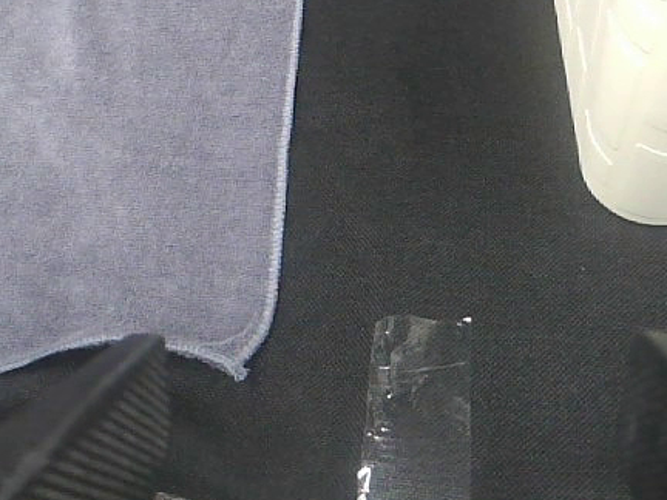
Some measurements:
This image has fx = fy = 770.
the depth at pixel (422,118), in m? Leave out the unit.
0.405
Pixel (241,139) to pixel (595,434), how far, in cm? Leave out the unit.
22.3
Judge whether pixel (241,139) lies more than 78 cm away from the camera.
no
